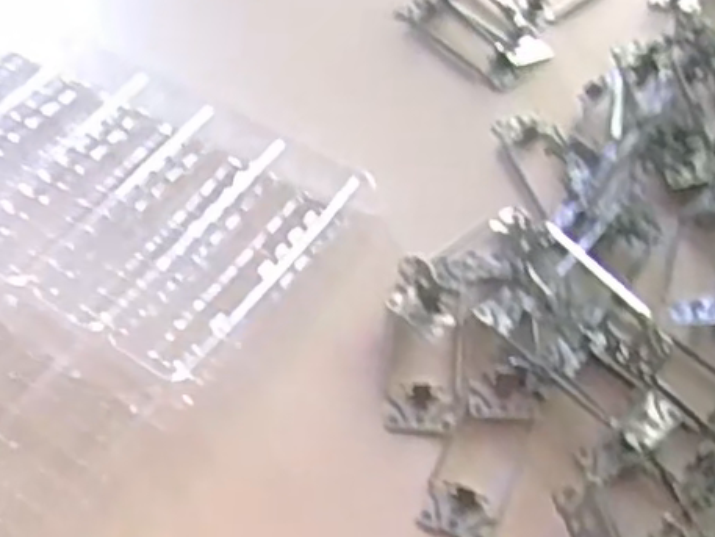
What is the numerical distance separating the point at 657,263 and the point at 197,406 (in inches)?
10.26

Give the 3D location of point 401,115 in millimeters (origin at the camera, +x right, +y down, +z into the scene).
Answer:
(28, -98, 614)

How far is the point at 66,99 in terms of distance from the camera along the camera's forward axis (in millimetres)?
603

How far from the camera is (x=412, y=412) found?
1.559ft

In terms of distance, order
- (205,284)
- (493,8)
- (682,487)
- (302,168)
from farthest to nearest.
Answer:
(493,8) > (302,168) > (205,284) > (682,487)

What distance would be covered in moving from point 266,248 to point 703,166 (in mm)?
258

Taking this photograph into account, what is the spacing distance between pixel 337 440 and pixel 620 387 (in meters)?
0.14

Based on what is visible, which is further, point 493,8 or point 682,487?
point 493,8

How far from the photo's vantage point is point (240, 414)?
1.561ft

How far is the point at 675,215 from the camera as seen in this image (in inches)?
21.66

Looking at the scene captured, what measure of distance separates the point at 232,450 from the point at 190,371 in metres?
0.05

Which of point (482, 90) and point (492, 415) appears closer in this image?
point (492, 415)

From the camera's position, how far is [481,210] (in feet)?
1.82

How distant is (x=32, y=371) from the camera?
484 millimetres

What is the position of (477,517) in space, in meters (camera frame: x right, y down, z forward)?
(0.055, 0.113, 0.442)

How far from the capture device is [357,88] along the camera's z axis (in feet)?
2.07

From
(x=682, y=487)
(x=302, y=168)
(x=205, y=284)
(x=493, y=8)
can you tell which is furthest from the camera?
(x=493, y=8)

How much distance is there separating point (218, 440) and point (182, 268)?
0.11 m

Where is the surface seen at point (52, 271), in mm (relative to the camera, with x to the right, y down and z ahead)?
(-168, 2, 524)

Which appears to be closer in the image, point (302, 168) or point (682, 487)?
point (682, 487)

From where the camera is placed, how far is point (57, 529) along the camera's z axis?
1.430ft

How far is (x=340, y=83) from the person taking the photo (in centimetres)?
63.4

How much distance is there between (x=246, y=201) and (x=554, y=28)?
25.6cm
